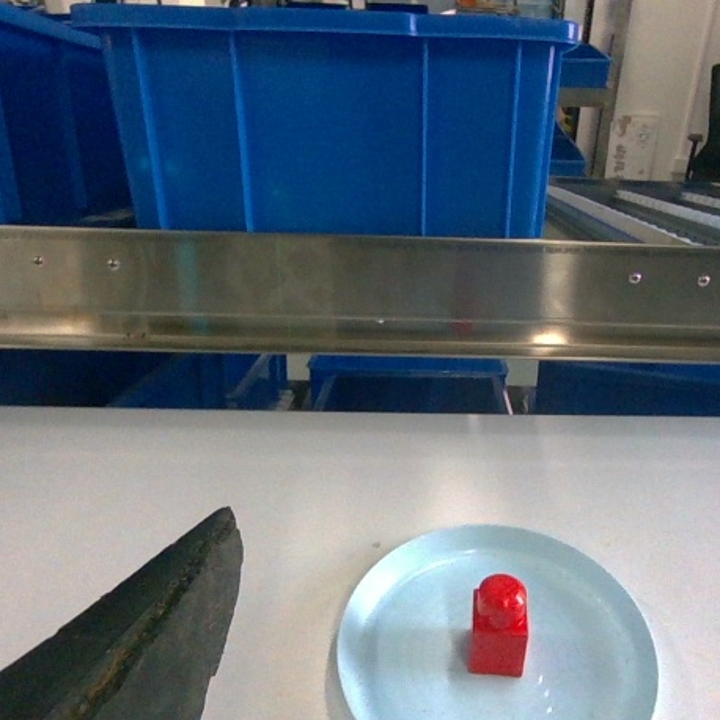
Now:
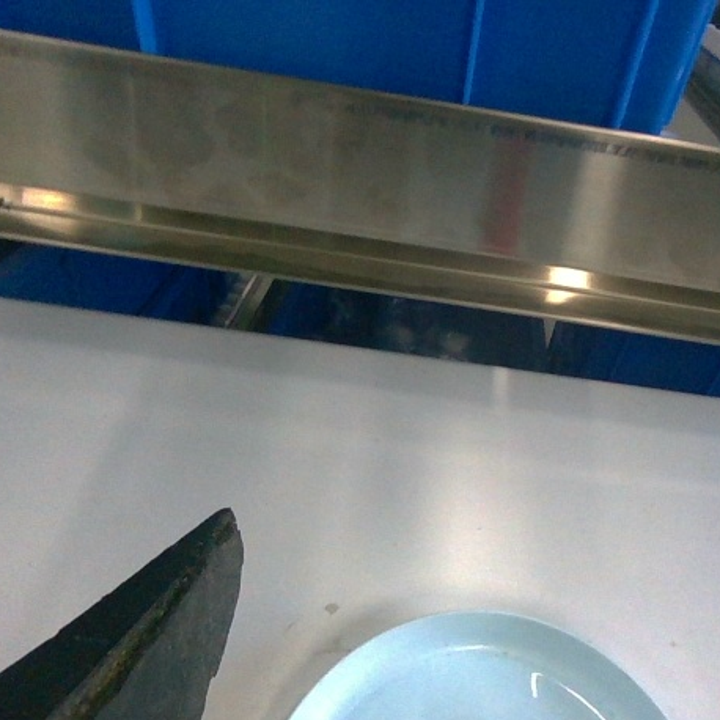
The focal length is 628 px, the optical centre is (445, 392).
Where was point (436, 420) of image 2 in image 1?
[432, 445]
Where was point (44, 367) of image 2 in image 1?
[162, 441]
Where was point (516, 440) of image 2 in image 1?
[489, 451]
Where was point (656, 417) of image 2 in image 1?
[585, 430]
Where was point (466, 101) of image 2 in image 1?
[423, 233]
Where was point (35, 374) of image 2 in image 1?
[157, 446]
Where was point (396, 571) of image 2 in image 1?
[417, 523]
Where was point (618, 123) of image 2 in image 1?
[508, 234]
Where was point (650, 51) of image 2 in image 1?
[516, 195]
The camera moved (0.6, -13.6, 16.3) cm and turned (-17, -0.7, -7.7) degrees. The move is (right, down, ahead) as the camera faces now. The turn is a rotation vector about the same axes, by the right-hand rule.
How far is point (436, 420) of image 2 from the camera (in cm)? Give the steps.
Same point in image 1: (432, 445)
Lens distortion: small
Corrected for the turn = (432, 445) rotated by (17, 0.7, 7.7) degrees = (445, 255)
Disparity in y = 255 - 420 = -165 px
Pixels from centre = 255 - 392 = -137 px
Depth = (focal length * move down - pixels from centre * move ahead) / disparity = (628 * (-13.6) - (-137) * 16.3) / (-165) = (-8540.8 - (-2233.1)) / (-165) = -6307.7 / (-165) = 38.2 cm
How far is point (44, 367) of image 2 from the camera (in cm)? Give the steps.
Same point in image 1: (162, 441)
Lens distortion: small
Corrected for the turn = (162, 441) rotated by (17, 0.7, 7.7) degrees = (171, 214)
Disparity in y = 214 - 367 = -153 px
Pixels from centre = 214 - 392 = -178 px
Depth = (focal length * move down - pixels from centre * move ahead) / disparity = (628 * (-13.6) - (-178) * 16.3) / (-153) = (-8540.8 - (-2901.4)) / (-153) = -5639.4 / (-153) = 36.9 cm
